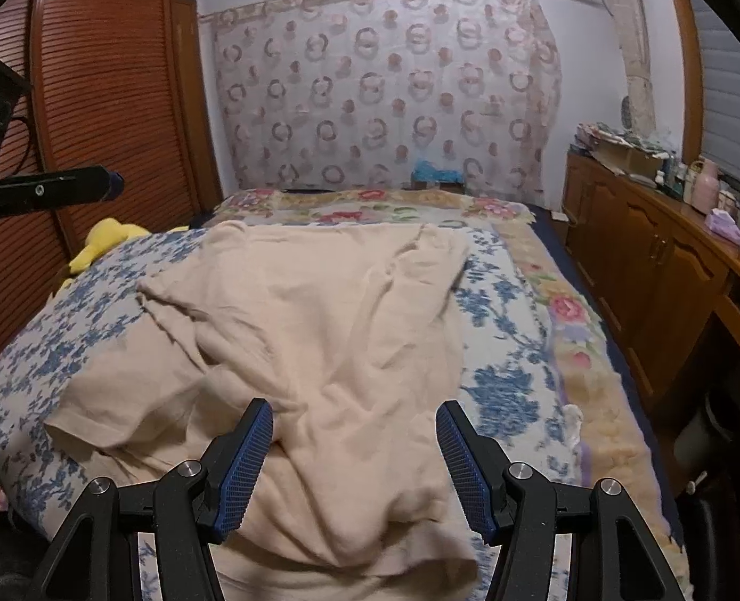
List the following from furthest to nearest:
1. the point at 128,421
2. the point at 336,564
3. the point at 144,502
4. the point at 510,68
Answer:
1. the point at 510,68
2. the point at 128,421
3. the point at 336,564
4. the point at 144,502

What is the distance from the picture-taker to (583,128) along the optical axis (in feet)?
4.686

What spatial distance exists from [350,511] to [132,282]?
42.8cm

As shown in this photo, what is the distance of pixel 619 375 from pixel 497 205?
1.006 metres

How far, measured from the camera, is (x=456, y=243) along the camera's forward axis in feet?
1.145

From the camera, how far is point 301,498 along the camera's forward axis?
0.132m

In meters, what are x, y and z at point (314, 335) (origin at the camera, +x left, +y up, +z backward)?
(0.043, -0.027, -0.247)

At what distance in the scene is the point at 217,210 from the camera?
4.626ft

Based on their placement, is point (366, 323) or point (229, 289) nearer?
point (366, 323)

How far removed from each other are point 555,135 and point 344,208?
154.3cm

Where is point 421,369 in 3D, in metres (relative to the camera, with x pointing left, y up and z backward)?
(-0.033, -0.044, -0.205)

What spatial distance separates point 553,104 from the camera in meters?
1.575

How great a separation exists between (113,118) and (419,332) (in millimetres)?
1319

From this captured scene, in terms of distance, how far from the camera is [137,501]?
55 millimetres

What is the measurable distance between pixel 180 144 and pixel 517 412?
1.587m

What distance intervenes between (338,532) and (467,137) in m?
2.173

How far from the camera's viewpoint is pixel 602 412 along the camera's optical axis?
46.4cm

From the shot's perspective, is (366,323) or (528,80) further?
(528,80)

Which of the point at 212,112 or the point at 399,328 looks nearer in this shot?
the point at 399,328

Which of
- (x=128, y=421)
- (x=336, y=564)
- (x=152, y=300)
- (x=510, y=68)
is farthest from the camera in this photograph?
(x=510, y=68)

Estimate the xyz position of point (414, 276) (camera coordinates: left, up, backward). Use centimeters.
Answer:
(-3.9, 2.1, -29.2)

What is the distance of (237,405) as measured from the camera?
0.172 meters

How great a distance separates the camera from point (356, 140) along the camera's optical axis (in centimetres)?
200.0
